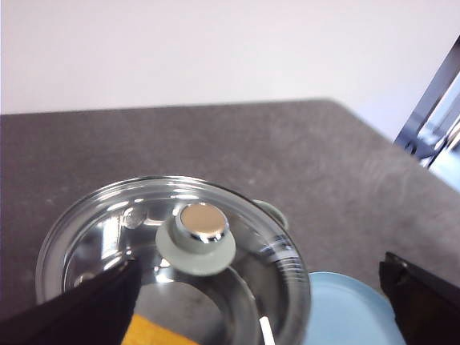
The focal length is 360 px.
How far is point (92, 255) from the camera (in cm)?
33.5
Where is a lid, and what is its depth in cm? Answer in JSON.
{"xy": [227, 286], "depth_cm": 45.0}
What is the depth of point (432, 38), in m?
1.303
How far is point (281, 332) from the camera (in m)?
0.332
